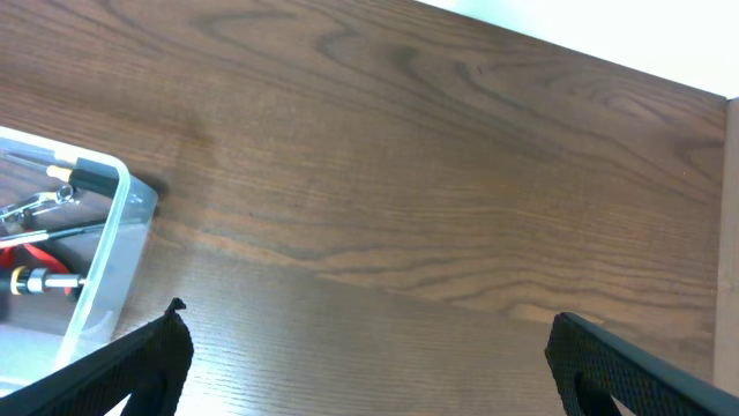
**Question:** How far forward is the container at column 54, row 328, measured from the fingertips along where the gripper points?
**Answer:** 0.203 m from the fingertips.

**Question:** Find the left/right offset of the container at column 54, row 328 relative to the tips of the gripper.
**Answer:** Around 0.303 m to the left.

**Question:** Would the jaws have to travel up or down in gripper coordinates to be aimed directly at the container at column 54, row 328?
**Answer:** It's down.

